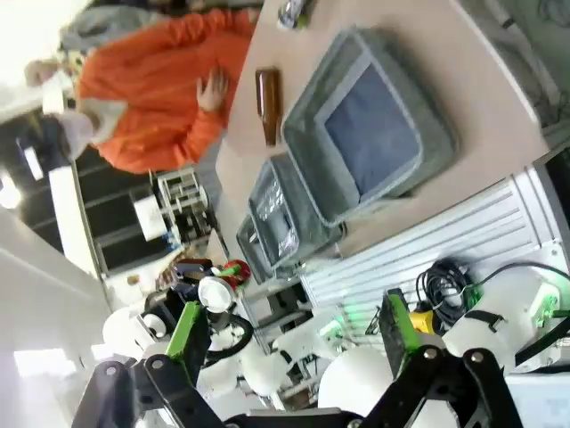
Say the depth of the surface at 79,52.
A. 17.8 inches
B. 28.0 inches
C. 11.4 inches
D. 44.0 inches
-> D
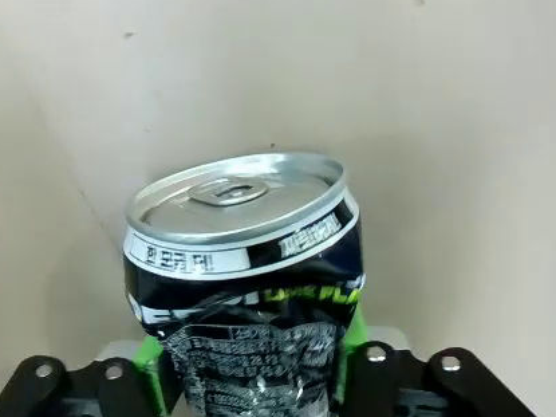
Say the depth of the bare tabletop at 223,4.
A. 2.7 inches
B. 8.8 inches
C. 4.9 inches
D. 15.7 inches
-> C
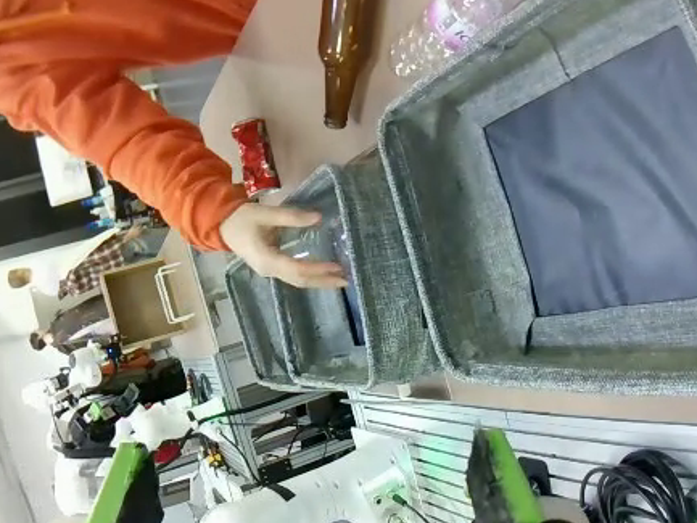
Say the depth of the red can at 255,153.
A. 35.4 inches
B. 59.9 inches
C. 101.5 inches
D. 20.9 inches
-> A
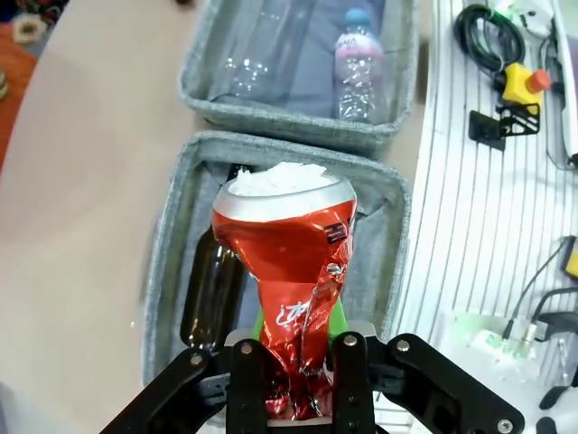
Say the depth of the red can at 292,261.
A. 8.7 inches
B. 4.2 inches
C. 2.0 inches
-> B
